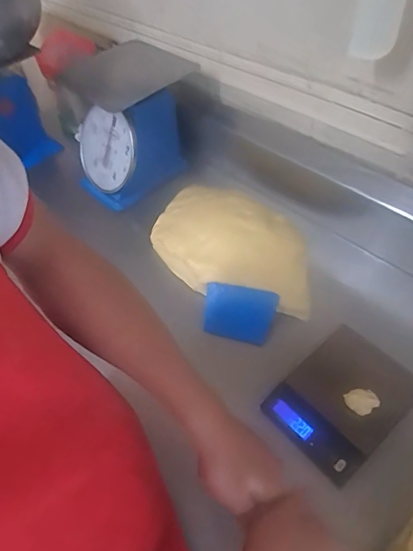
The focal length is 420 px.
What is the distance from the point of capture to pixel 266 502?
416mm

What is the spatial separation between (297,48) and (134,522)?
0.92 metres

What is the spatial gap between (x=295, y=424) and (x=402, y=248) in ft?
1.28

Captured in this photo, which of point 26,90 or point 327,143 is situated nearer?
point 327,143

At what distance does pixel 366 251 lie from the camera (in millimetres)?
845

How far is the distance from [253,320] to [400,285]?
0.32m

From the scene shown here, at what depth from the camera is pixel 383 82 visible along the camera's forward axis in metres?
0.76

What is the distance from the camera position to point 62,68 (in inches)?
44.93

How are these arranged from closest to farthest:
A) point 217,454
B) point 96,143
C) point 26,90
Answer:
point 217,454, point 96,143, point 26,90

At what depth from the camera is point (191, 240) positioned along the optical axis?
0.83 m

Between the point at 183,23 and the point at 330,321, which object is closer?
the point at 330,321

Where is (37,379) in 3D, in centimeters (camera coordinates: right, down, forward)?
(-11.6, 7.2, 28.9)

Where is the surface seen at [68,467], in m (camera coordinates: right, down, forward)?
(-0.098, 0.137, 0.300)

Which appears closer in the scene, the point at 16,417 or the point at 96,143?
the point at 16,417

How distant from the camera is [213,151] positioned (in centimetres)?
108.1

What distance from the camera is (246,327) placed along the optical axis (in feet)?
2.44

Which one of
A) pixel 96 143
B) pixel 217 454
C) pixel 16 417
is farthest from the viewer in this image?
pixel 96 143

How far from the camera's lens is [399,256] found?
0.80 m

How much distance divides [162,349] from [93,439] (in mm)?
112

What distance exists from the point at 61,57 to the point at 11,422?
1.14 meters

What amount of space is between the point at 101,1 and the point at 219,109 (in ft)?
1.94

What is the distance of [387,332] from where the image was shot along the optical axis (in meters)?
0.86

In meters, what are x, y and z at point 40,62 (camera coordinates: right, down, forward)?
(-0.445, -0.571, 1.135)
